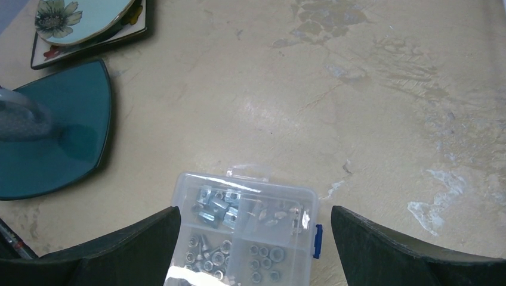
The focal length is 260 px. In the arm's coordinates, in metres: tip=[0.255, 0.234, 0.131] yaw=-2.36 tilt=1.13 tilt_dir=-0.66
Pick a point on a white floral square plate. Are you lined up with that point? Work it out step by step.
White floral square plate: pixel (122, 36)
Where the gripper would land if lowered straight down: (281, 223)
Gap right in the picture ≈ -0.222 m
Gap up in the picture ≈ 0.269 m
Picture right, in the arm's axes = (cos(yaw), sin(yaw)) = (cos(-2.36), sin(-2.36)) = (-0.710, -0.704)
Picture up, in the arm's axes = (-sin(yaw), cos(yaw)) = (0.704, -0.710)
Move = gap right × picture right + gap up × picture up = -0.222 × (-0.710, -0.704) + 0.269 × (0.704, -0.710) = (0.347, -0.035) m
Target = tip + move = (0.255, 0.234) + (0.347, -0.035) = (0.602, 0.199) m
Distance to move = √(0.347² + (-0.035)²) = 0.349 m
Lined up (within 0.02 m)? 0.349 ≥ 0.02, so no
